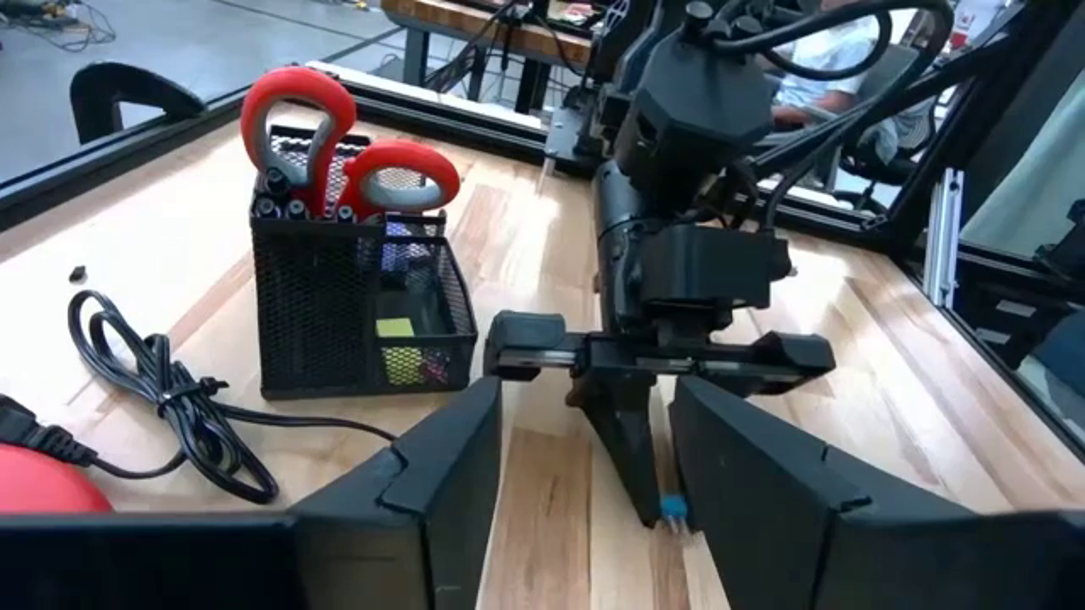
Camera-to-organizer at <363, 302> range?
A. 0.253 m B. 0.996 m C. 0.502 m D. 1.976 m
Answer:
A.
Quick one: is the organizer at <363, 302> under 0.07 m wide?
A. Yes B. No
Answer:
B.
